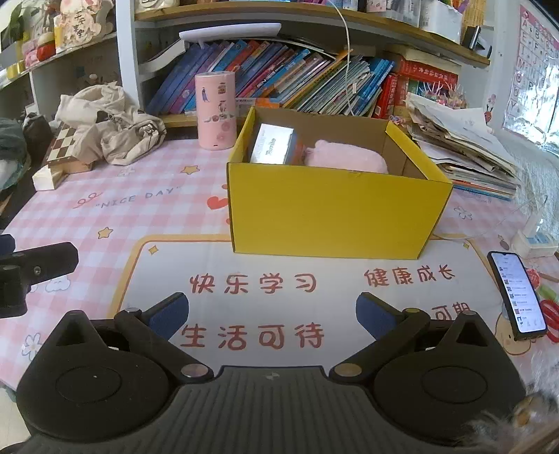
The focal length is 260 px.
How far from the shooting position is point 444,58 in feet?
1.625

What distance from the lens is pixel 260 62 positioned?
546mm

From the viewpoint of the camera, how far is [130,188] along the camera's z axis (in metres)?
0.419

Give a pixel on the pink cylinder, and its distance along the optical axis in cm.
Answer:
(217, 110), 47.4 cm

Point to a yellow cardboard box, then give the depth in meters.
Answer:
[335,213], 0.264 meters

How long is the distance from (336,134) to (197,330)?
367 millimetres

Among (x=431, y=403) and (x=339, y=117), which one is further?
(x=339, y=117)

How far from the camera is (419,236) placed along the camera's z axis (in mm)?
281

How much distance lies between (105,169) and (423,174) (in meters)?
0.595

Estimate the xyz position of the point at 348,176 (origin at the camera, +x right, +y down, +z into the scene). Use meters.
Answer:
(0.074, -0.052, 0.234)

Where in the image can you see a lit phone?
(519, 295)

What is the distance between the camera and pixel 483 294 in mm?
262

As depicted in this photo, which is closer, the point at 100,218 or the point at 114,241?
the point at 114,241

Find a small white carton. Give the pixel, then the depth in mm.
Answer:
(274,144), 280 mm

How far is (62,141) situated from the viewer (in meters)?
0.453

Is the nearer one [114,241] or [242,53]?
[114,241]

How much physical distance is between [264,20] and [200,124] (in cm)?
34.0

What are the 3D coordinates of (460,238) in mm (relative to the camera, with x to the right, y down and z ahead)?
(315, 10, 347)

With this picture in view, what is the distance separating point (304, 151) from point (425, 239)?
189mm

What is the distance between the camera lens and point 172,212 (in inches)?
14.48

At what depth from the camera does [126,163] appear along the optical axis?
19.09 inches
